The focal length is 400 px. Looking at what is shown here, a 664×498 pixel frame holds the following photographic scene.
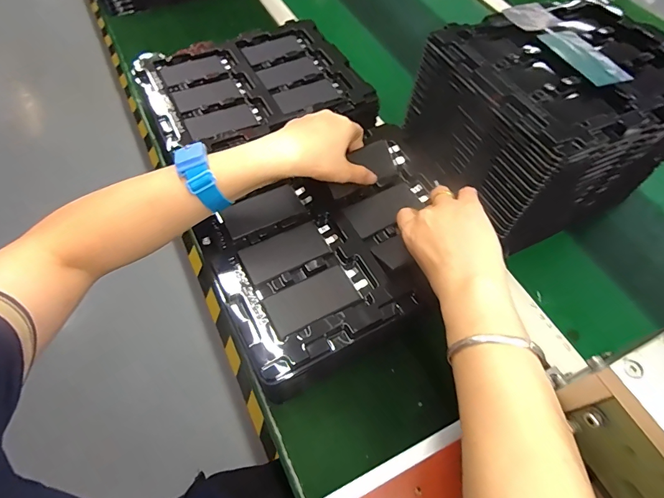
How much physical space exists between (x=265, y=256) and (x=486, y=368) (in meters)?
0.23

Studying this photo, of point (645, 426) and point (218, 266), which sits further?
point (218, 266)

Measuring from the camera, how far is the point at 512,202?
1.417ft

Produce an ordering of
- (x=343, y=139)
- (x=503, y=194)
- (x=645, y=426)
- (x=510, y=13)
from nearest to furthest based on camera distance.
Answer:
1. (x=645, y=426)
2. (x=343, y=139)
3. (x=503, y=194)
4. (x=510, y=13)

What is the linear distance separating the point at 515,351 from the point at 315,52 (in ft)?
1.66

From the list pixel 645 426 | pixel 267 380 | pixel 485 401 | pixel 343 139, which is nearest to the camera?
pixel 645 426

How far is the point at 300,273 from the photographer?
1.288 feet

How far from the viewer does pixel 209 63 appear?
1.856ft

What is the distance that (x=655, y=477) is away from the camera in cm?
19.8

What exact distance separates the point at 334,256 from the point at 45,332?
10.11 inches

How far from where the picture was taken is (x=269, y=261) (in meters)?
0.40

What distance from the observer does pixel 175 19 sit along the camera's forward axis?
80.2 cm

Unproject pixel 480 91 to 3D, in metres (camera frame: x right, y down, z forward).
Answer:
(0.156, -0.165, 0.420)

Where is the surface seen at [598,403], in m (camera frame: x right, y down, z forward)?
(0.142, 0.082, 0.212)

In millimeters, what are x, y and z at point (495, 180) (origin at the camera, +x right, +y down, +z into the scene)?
(178, -74, 434)

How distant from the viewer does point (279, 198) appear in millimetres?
444

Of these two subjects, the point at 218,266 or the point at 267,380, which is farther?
the point at 218,266

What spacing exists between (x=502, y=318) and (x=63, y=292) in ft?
1.14

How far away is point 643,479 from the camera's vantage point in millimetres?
205

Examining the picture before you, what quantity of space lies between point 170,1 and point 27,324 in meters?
0.76

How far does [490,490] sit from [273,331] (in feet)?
0.68

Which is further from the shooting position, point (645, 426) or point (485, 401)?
point (485, 401)

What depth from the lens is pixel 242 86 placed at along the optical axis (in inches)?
21.48
